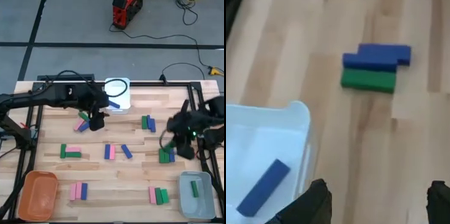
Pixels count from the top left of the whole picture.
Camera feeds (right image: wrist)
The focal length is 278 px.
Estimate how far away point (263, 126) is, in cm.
37.2
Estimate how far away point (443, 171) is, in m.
0.34
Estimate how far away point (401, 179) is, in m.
0.34
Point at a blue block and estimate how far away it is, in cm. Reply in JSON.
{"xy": [263, 187], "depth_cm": 32.9}
